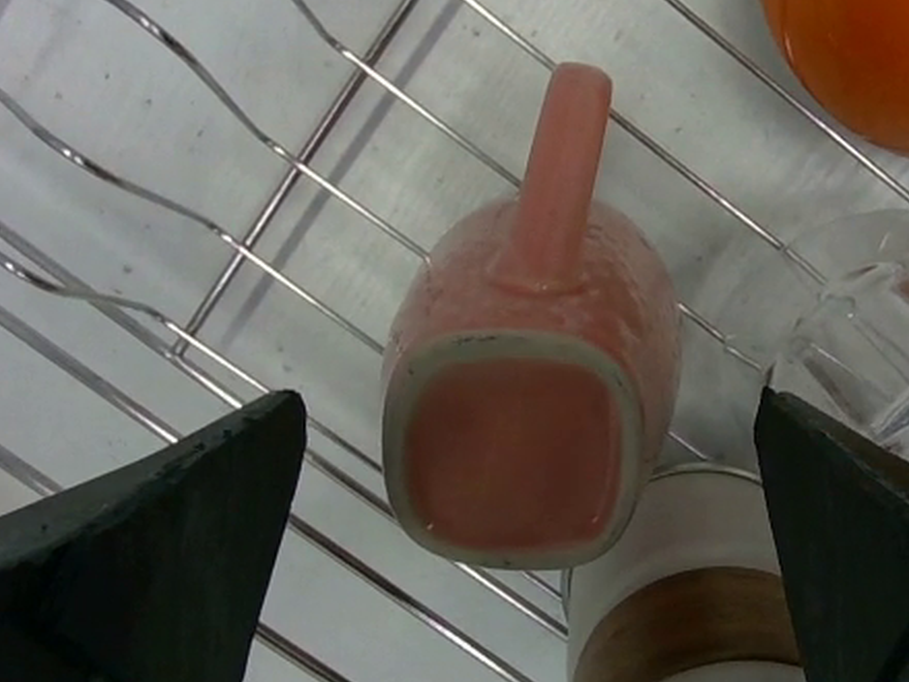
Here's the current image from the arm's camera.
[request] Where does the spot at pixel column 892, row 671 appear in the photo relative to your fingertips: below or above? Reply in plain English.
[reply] The spot at pixel column 892, row 671 appears below the fingertips in the photo.
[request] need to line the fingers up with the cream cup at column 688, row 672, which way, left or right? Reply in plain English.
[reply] In the photo, the cream cup at column 688, row 672 is found to the right of the gripper.
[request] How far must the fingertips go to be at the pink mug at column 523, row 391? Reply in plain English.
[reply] Right now, the pink mug at column 523, row 391 is 0.020 m from the gripper tips.
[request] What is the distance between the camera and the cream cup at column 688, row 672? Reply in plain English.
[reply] As far as I can tell, the cream cup at column 688, row 672 is 0.151 m from the camera.
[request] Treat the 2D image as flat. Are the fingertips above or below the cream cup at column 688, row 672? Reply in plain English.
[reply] In the 2D image, the fingertips are above the cream cup at column 688, row 672.
